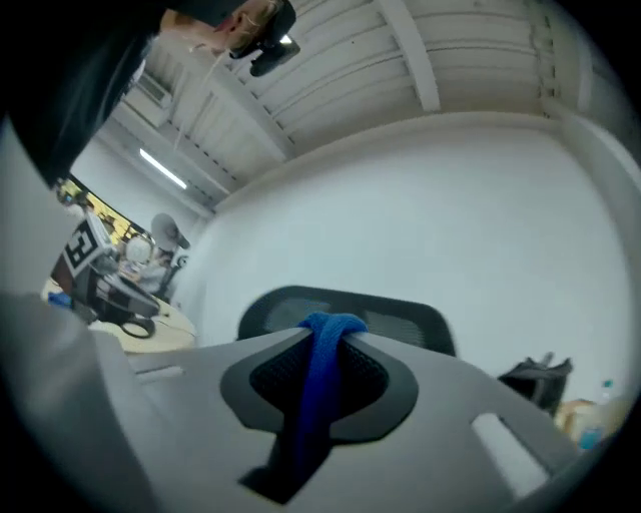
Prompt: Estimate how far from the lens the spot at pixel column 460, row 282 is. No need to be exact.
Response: ~0.5m

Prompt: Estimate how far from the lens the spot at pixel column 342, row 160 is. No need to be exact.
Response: ~1.3m

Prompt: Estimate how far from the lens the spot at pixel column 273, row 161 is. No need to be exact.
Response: ~2.1m

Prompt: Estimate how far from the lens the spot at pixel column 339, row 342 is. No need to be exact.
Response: ~0.1m

